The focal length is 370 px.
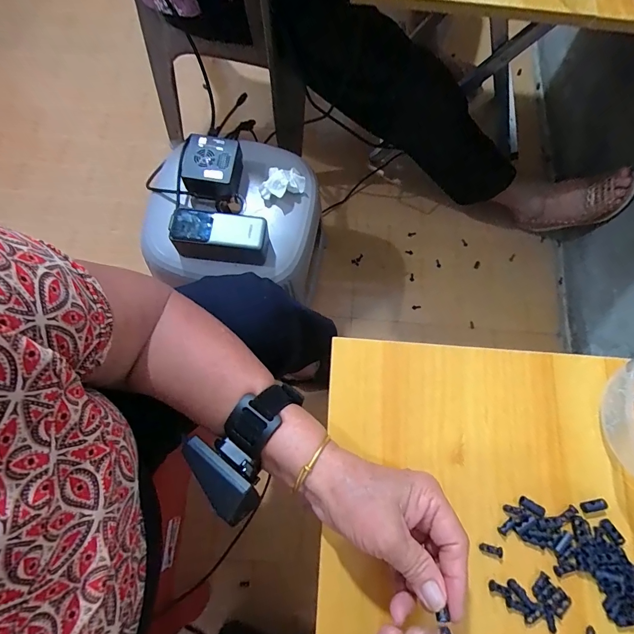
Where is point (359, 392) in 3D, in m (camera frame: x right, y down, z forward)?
(0.036, 0.064, 0.314)

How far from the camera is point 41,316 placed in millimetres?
190

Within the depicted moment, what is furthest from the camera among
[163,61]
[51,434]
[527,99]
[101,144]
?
[527,99]

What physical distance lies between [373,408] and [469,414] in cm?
8.1

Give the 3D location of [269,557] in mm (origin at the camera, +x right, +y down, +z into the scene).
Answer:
(-90, 451, 693)

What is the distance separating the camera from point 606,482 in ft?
0.981

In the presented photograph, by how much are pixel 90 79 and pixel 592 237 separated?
47.43 inches

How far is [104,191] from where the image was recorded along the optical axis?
0.847 meters

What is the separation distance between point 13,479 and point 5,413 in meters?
0.032

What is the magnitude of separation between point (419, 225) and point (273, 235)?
1.583ft

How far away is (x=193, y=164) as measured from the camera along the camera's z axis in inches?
20.30

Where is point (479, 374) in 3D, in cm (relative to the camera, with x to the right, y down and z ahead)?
(14.0, 5.0, 32.0)

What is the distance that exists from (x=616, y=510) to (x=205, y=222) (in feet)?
1.708

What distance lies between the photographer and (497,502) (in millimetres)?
293

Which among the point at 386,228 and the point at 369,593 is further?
the point at 386,228

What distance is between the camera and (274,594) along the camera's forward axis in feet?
2.173

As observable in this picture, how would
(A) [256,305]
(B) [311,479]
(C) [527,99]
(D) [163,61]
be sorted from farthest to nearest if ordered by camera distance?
(C) [527,99] > (D) [163,61] > (A) [256,305] > (B) [311,479]

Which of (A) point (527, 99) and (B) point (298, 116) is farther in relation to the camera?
(A) point (527, 99)

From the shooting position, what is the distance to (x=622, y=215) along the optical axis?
0.729 meters

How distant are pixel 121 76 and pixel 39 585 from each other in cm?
105.0

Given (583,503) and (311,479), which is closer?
(311,479)

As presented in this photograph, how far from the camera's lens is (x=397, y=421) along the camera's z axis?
12.15 inches

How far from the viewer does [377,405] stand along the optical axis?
0.312 metres
